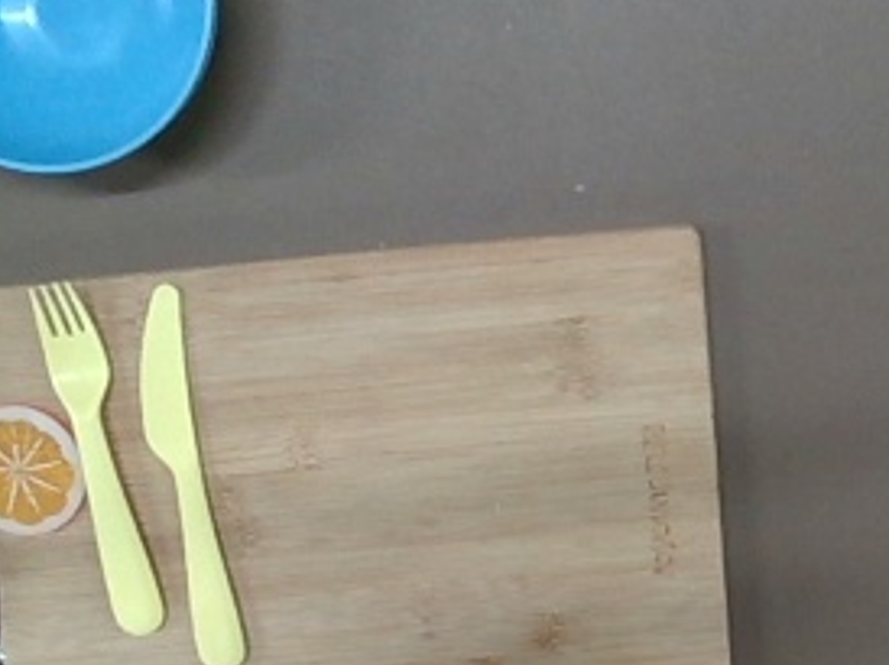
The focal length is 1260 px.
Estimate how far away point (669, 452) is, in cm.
55.2
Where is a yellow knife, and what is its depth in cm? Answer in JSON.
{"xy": [170, 403], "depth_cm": 54.4}
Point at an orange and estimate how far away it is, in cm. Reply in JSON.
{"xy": [17, 459], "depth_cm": 54.9}
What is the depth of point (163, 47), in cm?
51.4
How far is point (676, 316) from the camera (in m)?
0.540
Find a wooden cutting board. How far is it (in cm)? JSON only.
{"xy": [455, 436], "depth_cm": 54.9}
